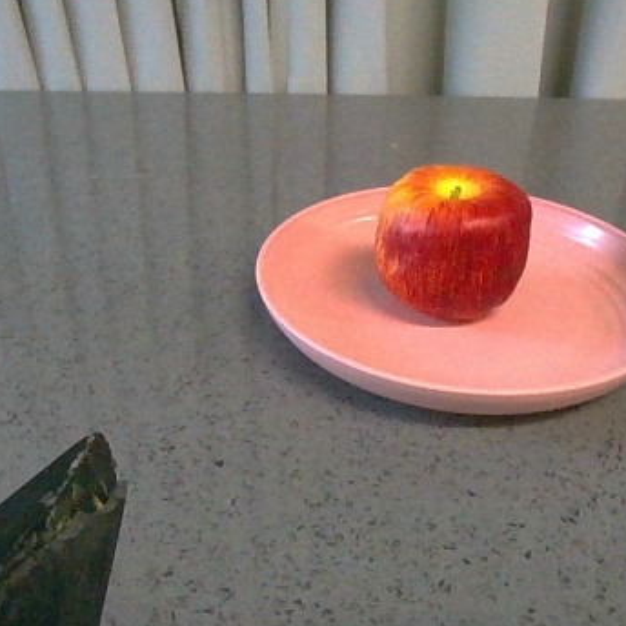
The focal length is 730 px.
Q: Which one is less far from the gripper tips: the apple seen at column 452, row 242 or the plate seen at column 597, row 337?
A: apple
